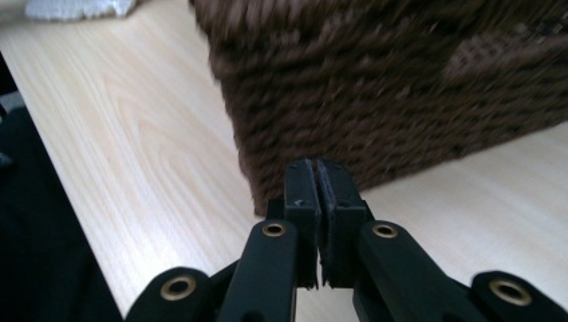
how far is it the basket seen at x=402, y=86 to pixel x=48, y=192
33.6 centimeters
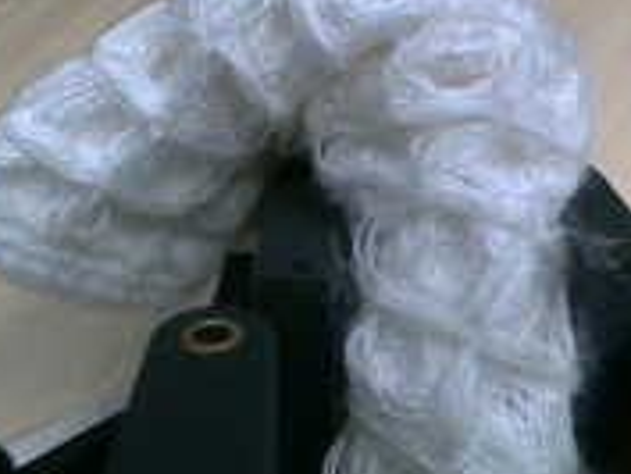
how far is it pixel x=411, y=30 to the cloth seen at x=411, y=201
1.7 centimeters
